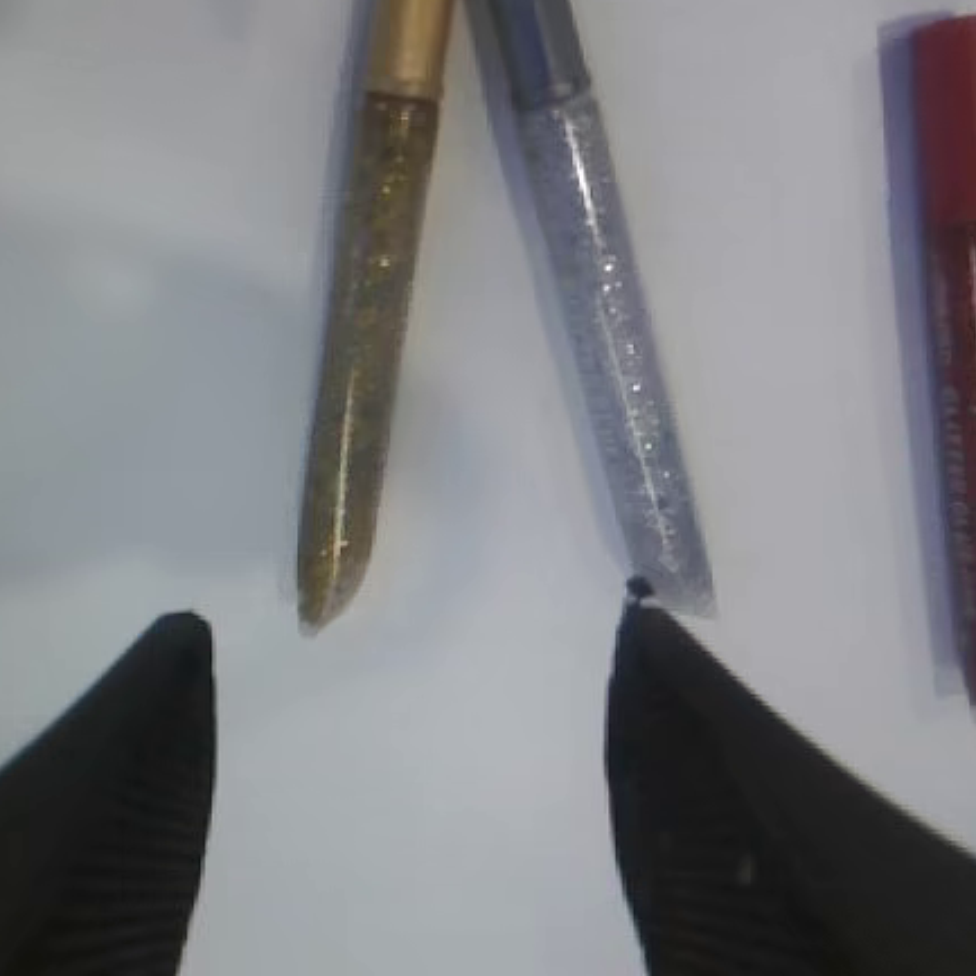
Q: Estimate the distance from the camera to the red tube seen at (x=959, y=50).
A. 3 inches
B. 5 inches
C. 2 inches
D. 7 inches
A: D
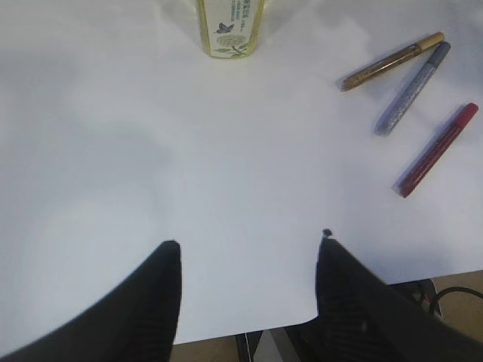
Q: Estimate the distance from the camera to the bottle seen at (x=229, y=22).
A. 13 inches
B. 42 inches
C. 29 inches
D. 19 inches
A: A
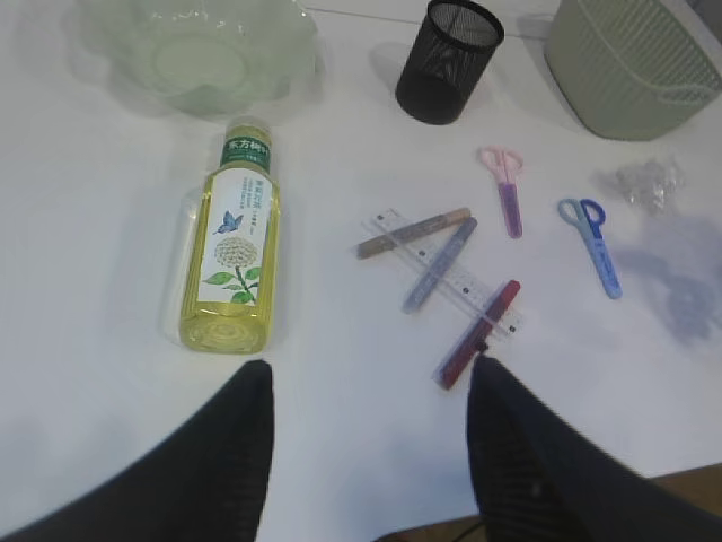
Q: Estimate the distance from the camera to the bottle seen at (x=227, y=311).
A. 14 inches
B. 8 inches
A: A
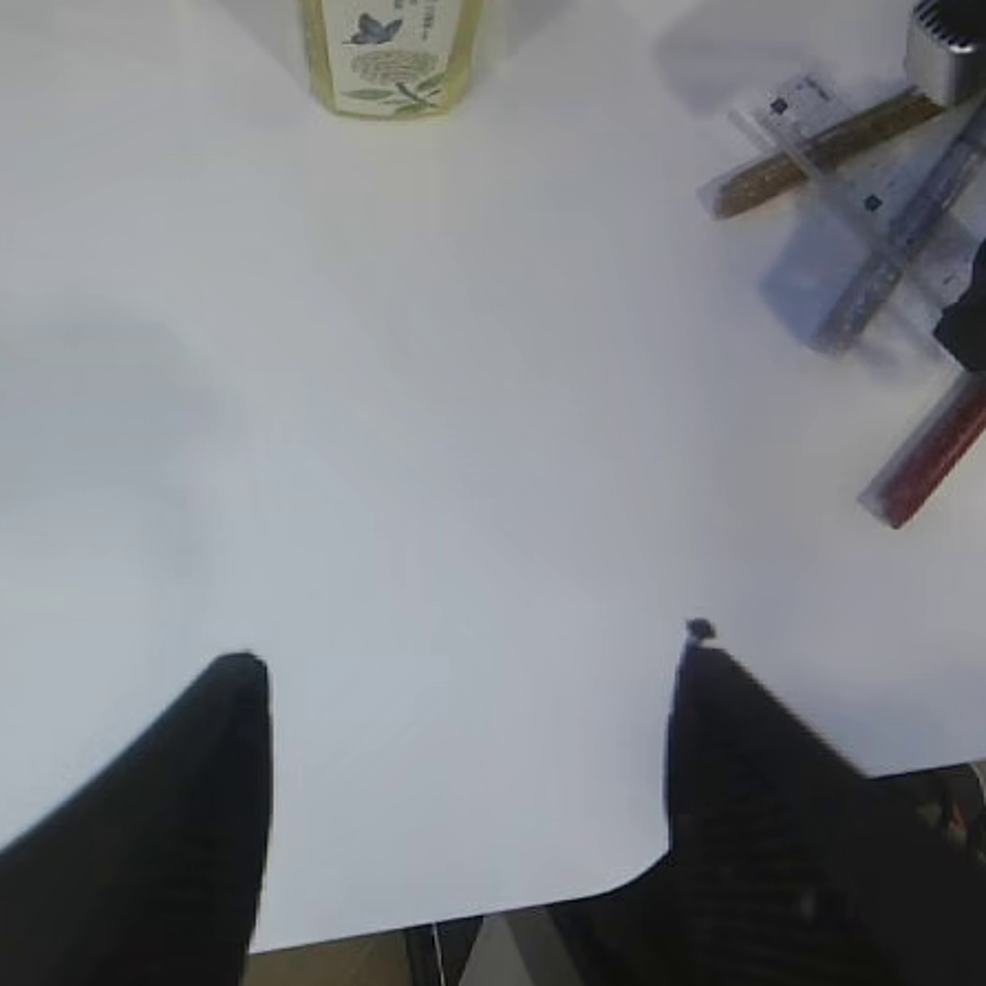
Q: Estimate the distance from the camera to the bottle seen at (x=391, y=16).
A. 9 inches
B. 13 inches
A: B
